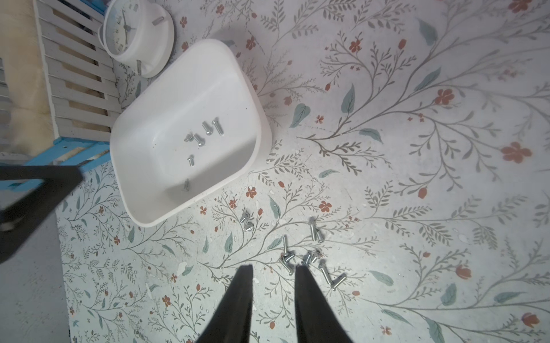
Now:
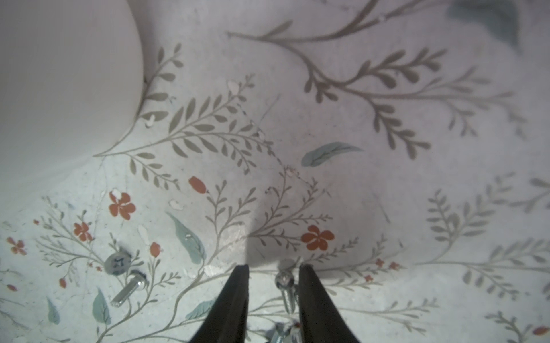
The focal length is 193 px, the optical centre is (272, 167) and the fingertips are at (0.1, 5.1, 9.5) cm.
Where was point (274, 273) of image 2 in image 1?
[307, 223]
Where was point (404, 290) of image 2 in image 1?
[362, 232]
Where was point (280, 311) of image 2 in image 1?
[310, 244]
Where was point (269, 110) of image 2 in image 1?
[308, 158]
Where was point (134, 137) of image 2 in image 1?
[262, 166]
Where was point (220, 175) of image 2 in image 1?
[289, 180]
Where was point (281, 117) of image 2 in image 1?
[311, 160]
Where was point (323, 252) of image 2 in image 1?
[327, 212]
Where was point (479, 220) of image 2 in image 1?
[384, 198]
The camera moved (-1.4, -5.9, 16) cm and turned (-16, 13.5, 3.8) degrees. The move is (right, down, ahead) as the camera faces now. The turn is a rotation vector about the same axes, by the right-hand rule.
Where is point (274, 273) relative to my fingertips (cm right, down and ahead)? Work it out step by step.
Match in image 1: (307, 223)
Lens distortion: small
Corrected for the turn = (307, 223) rotated by (16, -13.5, -3.8) degrees = (262, 166)
Disparity in y = 166 − 273 = -107 px
Pixels from centre = 166 − 167 = -1 px
Depth = (focal length × move down − pixels from centre × move ahead) ÷ disparity = (193 × (-5.9) − (-1) × 16) ÷ (-107) = (-1138.7 − (-16)) ÷ (-107) = -1122.7 ÷ (-107) = 10.5 cm
Right of the camera ≈ 0.1 cm
Down from the camera ≈ 5.4 cm
Offset = (right, down, depth) − fingertips = (0.1, 5.4, 10.5) − (0.1, 5.1, 9.5) = (0.0, 0.3, 1.0) cm
Between the fingers? maybe
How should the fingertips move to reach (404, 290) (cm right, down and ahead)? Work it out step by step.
Match in image 1: (362, 232)
Lens distortion: small
Corrected for the turn = (362, 232) rotated by (16, -13.5, -3.8) degrees = (310, 169)
Disparity in y = 169 − 290 = -121 px
Pixels from centre = 169 − 167 = 2 px
Depth = (focal length × move down − pixels from centre × move ahead) ÷ disparity = (193 × (-5.9) − 2 × 16) ÷ (-121) = (-1138.7 − 32) ÷ (-121) = -1170.7 ÷ (-121) = 9.7 cm
Right of the camera ≈ 6.7 cm
Down from the camera ≈ 5.8 cm
Offset = (right, down, depth) − fingertips = (6.7, 5.8, 9.7) − (0.1, 5.1, 9.5) = (6.6, 0.7, 0.2) cm
Between the fingers? no
